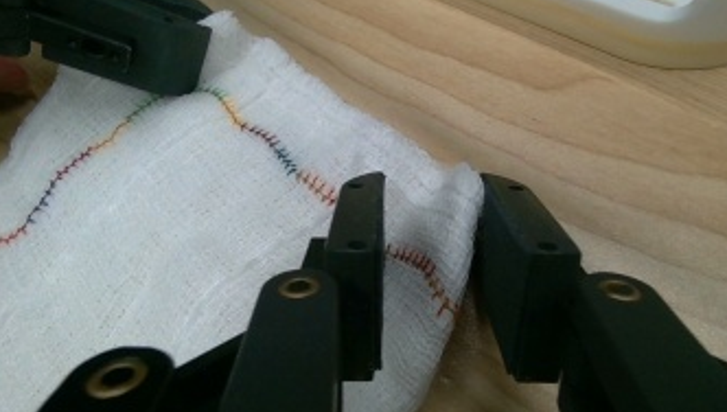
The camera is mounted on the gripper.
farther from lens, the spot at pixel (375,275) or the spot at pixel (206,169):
the spot at pixel (206,169)
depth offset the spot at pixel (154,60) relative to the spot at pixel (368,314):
5 cm
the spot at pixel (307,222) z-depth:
10 cm
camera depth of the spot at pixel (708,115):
12 cm
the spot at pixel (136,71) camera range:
13 cm
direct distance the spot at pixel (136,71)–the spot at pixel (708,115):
15 cm
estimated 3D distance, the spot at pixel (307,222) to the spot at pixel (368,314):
4 cm
